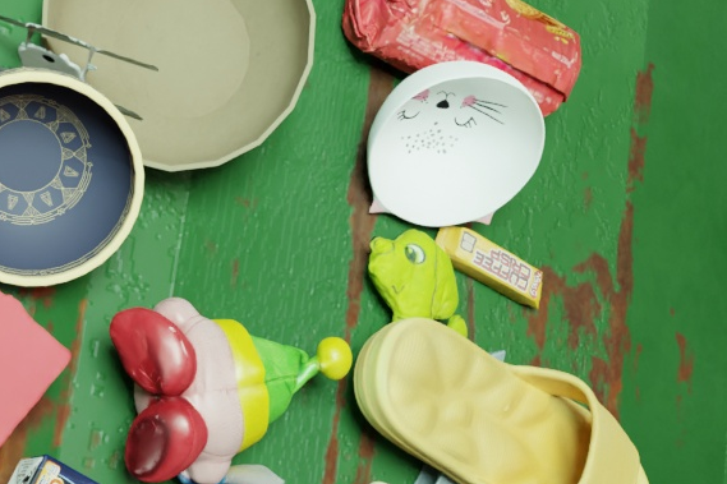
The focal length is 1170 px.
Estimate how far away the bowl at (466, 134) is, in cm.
76.3
